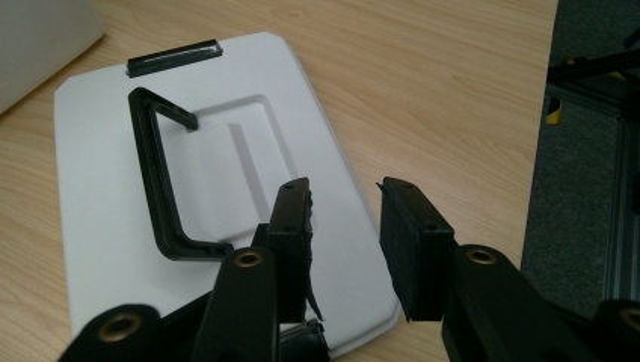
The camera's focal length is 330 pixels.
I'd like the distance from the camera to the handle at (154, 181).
~6.3 in
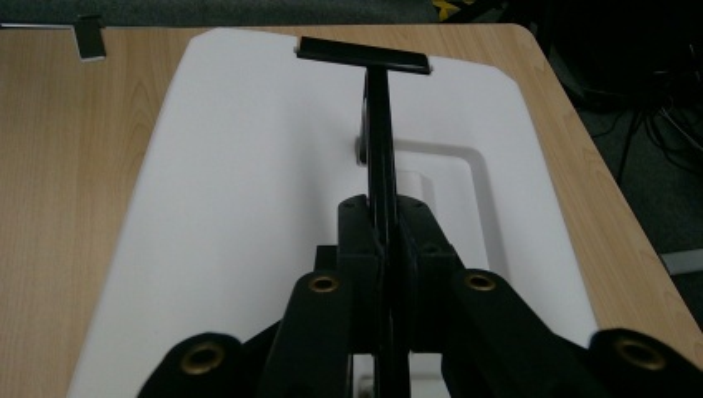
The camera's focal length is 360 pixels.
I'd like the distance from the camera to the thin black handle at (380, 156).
~4.6 in
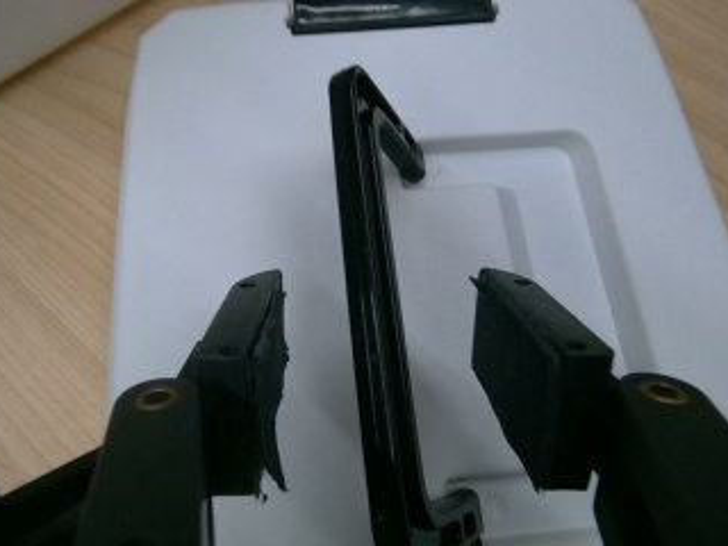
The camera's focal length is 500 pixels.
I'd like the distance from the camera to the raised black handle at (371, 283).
~3.7 in
